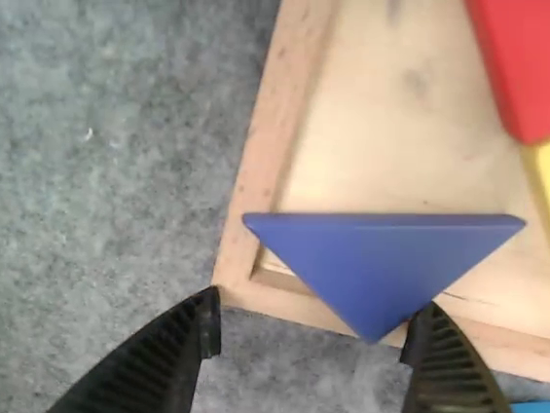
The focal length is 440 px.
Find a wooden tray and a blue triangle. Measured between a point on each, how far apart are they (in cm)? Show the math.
Wooden tray: at (375, 121), depth ≈ 10.2 cm
Blue triangle: at (377, 267), depth ≈ 11.1 cm
Difference across the image ≈ 3.5 cm
Depth difference = 11.1 − 10.2 = 0.9 cm
Straight-line distance = √(difference across the image² + depth difference²) = √(3.5² + 0.9²) = 3.6 cm
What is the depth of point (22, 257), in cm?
12.5
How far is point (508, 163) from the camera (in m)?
0.105
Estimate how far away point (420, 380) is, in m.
0.090
